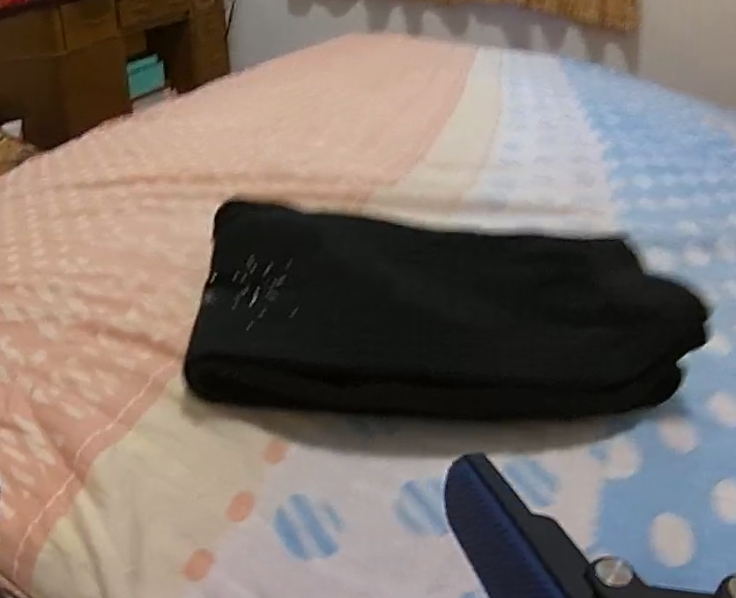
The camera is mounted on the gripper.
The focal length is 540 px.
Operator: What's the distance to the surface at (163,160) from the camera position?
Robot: 18.5 in.
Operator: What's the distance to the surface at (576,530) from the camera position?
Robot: 8.2 in.
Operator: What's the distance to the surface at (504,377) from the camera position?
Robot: 9.7 in.
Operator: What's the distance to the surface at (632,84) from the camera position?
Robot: 48.1 in.
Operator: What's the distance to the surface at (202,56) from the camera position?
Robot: 84.3 in.
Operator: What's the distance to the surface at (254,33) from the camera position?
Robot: 91.6 in.
